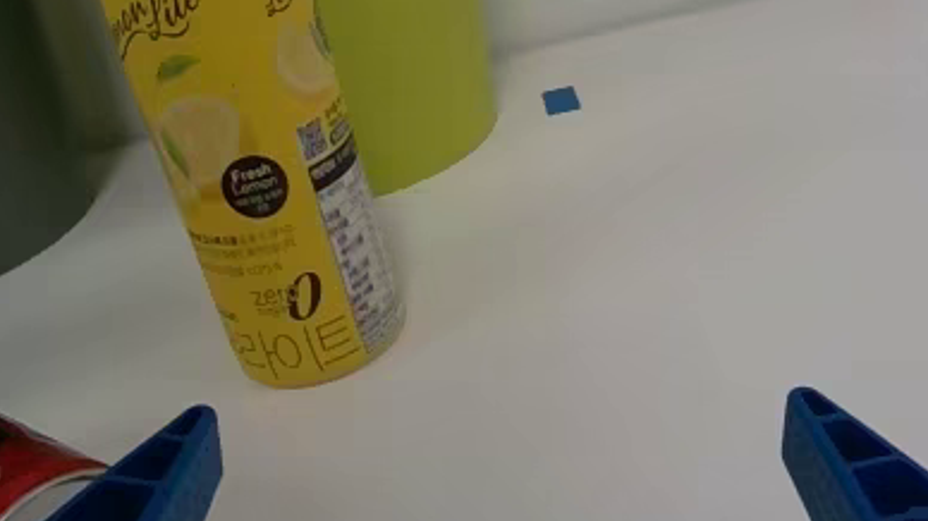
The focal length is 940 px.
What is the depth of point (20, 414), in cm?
35.0
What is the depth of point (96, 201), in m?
0.537
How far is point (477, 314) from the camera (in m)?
0.350
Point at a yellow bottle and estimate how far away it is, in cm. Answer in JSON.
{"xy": [254, 106], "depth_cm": 28.5}
